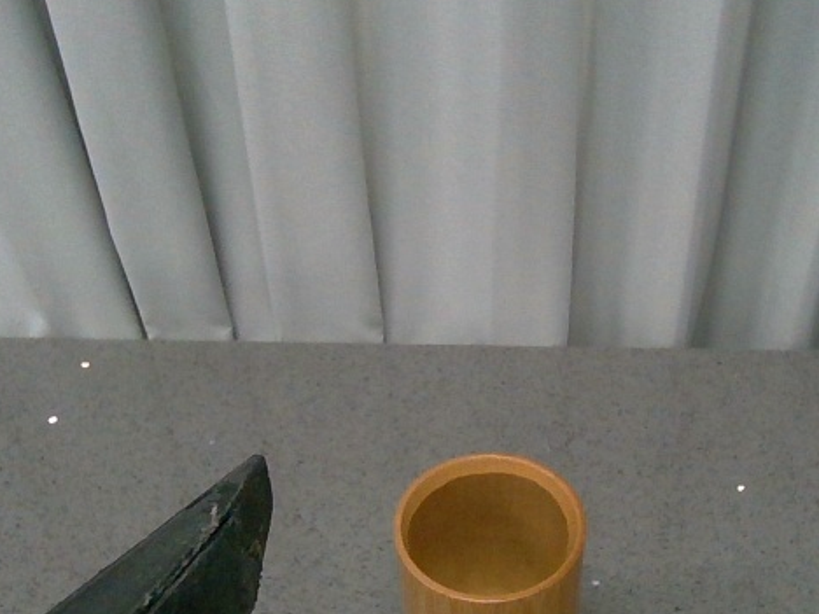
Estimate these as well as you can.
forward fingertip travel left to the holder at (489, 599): 0.095 meters
